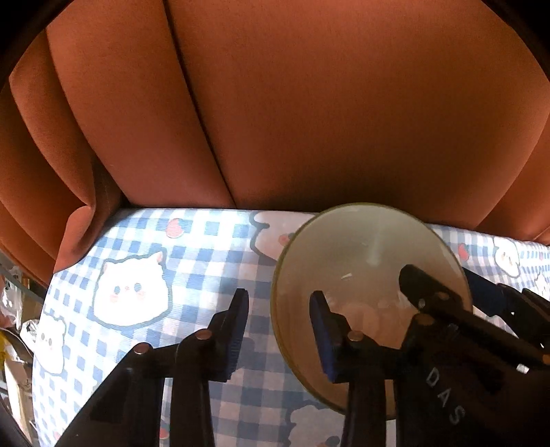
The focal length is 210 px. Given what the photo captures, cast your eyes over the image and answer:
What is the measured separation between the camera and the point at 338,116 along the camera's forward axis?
125mm

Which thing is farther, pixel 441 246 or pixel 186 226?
pixel 186 226

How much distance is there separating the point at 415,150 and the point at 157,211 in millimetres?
266

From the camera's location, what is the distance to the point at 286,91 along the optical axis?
0.369 ft

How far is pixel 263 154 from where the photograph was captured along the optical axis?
16.2cm

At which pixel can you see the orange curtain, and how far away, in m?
(309, 103), 0.119 m

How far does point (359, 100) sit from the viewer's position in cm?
11.1

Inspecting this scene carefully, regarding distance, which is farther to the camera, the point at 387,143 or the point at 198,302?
the point at 198,302

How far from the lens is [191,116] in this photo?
0.405ft

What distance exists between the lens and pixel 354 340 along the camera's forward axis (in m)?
0.07

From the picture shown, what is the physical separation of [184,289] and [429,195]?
0.846 ft

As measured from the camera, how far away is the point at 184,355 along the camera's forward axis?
66 millimetres

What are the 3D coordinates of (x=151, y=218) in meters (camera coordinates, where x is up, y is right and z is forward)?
(0.025, -0.142, 0.209)

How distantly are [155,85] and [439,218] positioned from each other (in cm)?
30.5

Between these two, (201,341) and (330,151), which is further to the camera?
(330,151)

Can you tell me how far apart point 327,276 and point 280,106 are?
0.12 metres

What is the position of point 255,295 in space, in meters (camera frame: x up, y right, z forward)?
(-0.044, -0.017, 0.166)

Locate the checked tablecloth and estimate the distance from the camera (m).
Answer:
(144, 241), 0.196 m

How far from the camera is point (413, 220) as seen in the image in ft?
0.40
